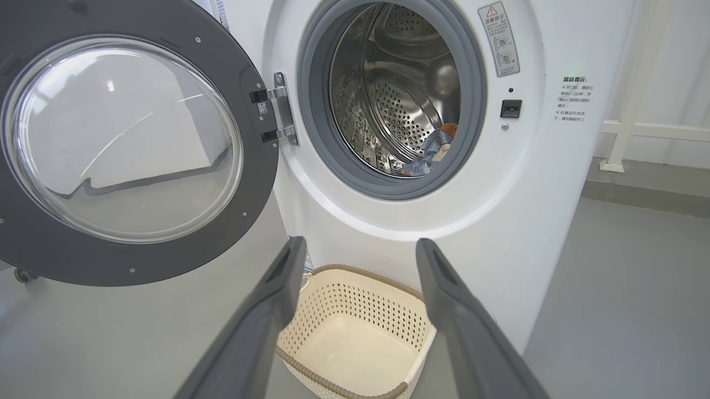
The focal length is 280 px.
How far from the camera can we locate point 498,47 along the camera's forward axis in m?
0.318

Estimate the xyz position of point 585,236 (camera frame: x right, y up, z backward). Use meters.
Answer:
(0.679, -0.109, -0.810)

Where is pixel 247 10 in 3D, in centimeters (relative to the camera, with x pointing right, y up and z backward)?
(-18.2, 32.0, -45.8)

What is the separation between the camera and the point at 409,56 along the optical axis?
672 millimetres

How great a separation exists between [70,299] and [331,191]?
35.77 inches

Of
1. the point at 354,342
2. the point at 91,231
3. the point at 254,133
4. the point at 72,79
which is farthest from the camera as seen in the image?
the point at 354,342

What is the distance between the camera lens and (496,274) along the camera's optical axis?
17.42 inches

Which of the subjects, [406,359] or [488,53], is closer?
[488,53]

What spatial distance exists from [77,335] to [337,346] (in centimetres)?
68.6

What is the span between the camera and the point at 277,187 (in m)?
0.658

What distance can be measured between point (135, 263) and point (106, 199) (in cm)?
11.2

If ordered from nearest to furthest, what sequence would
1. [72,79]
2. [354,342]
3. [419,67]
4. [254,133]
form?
1. [72,79]
2. [254,133]
3. [354,342]
4. [419,67]

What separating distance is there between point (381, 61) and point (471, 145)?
0.431 metres

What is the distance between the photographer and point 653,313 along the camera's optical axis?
564 millimetres

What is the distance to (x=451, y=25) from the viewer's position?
1.095ft

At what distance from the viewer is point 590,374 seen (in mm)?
476

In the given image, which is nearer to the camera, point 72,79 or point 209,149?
point 72,79

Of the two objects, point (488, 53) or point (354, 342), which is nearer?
point (488, 53)

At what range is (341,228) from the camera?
59.4cm

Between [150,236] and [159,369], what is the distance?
0.348 metres

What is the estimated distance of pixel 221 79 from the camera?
43.8 cm

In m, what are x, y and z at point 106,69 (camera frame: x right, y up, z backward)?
(-0.313, 0.164, -0.332)

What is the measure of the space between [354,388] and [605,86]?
571mm
